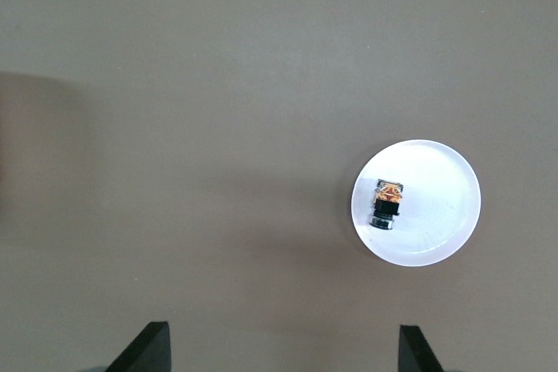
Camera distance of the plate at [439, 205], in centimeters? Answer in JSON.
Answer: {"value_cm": 56.6}
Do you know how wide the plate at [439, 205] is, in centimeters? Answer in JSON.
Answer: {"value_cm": 18.6}
